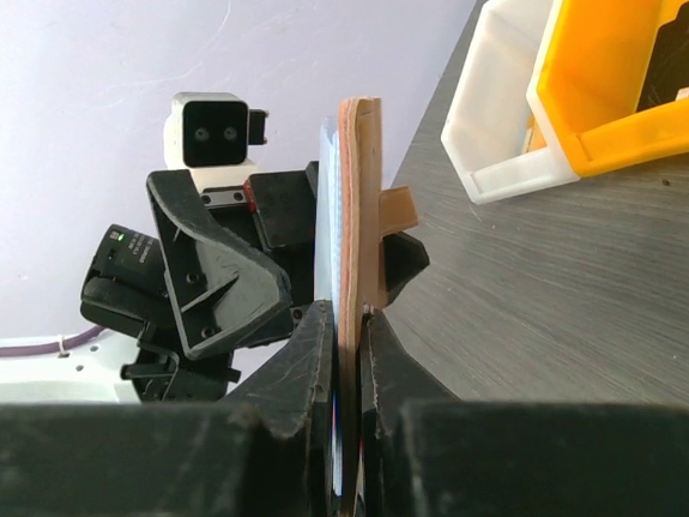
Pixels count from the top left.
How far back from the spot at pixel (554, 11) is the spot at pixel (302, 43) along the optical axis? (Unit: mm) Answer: 384 mm.
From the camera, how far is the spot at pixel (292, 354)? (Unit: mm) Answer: 102 mm.
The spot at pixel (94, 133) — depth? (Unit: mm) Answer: 693 mm.
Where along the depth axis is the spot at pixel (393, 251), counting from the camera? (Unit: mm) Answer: 252 mm.
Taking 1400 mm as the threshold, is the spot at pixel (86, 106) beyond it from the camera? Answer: No.
